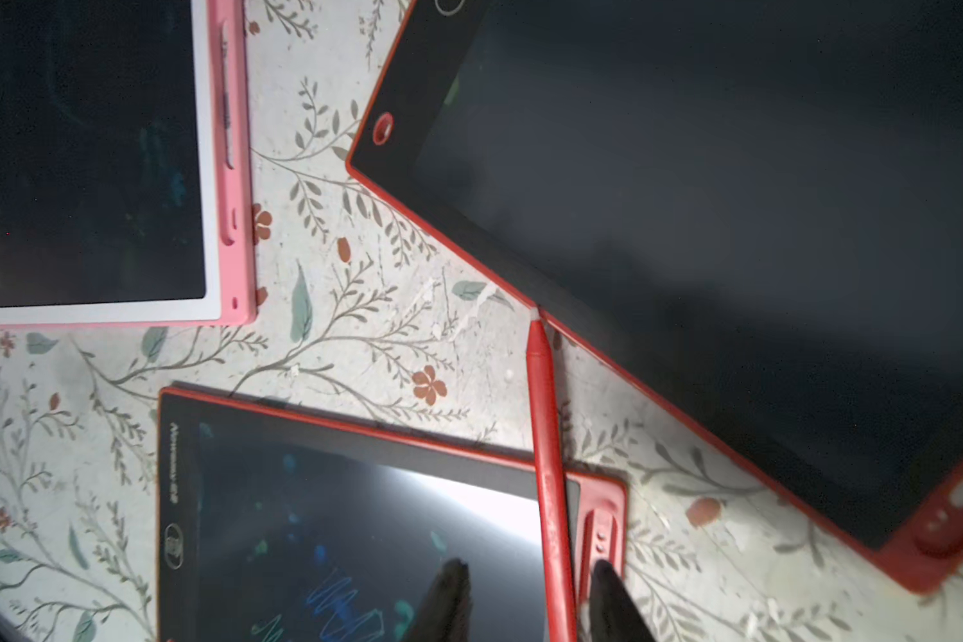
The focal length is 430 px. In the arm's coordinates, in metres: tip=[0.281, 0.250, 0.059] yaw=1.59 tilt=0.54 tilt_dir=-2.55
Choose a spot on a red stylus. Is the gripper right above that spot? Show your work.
Red stylus: pixel (551, 494)
Where the gripper would land: (580, 502)
Offset right in the picture ≈ -0.009 m
Offset up in the picture ≈ 0.003 m
Picture right, in the arm's axes = (cos(yaw), sin(yaw)) = (cos(1.59), sin(1.59)) = (-0.019, 1.000)
Picture up, in the arm's axes = (-sin(yaw), cos(yaw)) = (-1.000, -0.019)
Move = offset right × picture right + offset up × picture up = -0.009 × (-0.019, 1.000) + 0.003 × (-1.000, -0.019) = (-0.003, -0.009) m
New position = tip + move = (0.281, 0.250) + (-0.003, -0.009) = (0.278, 0.241) m
Distance to move = √((-0.003)² + (-0.009)²) = 0.009 m
Lined up (within 0.02 m)? 0.009 < 0.02, so yes
